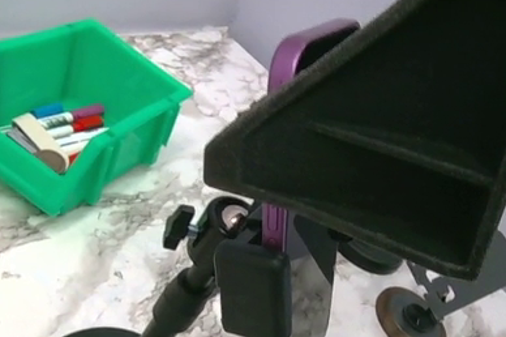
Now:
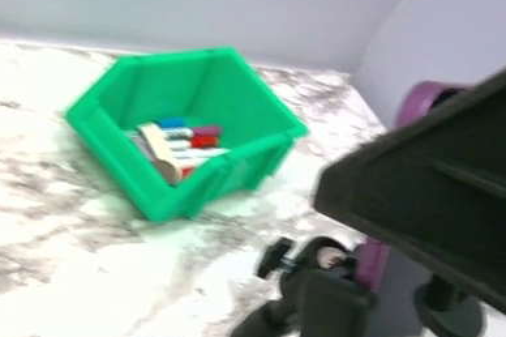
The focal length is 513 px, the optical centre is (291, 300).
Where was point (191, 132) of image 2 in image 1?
[71, 116]
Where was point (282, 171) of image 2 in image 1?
[176, 139]
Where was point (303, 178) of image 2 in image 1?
[199, 141]
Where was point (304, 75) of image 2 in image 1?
[180, 35]
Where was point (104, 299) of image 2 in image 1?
[18, 303]
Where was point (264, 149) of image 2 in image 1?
[149, 119]
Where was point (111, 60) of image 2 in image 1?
out of view
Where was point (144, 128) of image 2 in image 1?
[19, 120]
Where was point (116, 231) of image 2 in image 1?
[14, 232]
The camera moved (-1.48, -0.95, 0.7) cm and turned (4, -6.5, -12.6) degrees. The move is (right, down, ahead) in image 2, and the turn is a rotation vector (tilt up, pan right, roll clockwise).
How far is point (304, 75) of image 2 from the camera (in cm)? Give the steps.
Match in image 1: (180, 35)
Lens distortion: small
With the camera's turn undone = (180, 35) rotated by (-4, 6.5, 12.6) degrees = (295, 71)
Disparity in x = 295 − 304 = -9 px, too small to triangulate
Depth by eye ≈ 73.7 cm
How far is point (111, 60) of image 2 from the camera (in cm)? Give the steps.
Match in image 1: out of view, so can't triangulate
Depth by eye ≈ 52.3 cm
